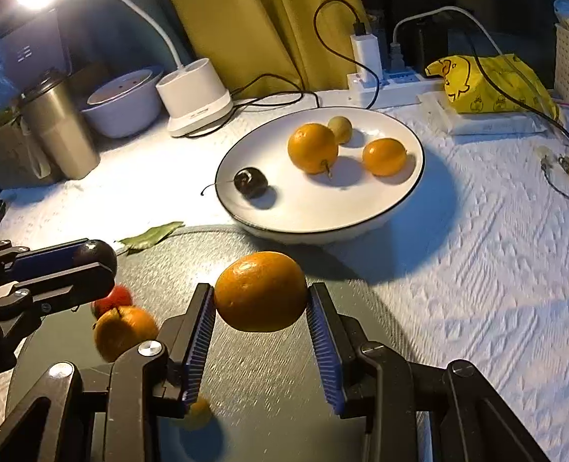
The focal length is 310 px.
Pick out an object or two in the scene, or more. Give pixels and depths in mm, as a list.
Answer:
- dark tray (289, 458): 126 mm
- orange (261, 291): 109 mm

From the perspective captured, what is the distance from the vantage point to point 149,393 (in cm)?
6.3

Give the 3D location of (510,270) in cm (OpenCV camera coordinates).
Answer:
(15.3, 2.9, 16.6)

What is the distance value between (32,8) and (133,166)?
1.431ft

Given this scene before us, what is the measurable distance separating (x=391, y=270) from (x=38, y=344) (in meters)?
0.297

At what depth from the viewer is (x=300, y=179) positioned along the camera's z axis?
269 mm

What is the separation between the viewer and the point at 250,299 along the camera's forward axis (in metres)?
0.109

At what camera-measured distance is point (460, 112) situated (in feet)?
0.863

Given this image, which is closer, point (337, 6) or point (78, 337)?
point (78, 337)

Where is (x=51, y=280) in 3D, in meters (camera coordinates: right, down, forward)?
(-0.108, 0.025, 0.113)

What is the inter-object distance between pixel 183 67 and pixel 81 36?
25.8 cm

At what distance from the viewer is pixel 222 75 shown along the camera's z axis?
0.428 m

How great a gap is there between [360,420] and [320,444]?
2.3cm

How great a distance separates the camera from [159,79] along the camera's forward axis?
15.97 inches

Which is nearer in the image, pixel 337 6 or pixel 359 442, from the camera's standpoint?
pixel 359 442

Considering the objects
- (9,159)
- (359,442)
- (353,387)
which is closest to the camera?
(353,387)

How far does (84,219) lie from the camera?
311 millimetres

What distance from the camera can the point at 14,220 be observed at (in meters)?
0.355
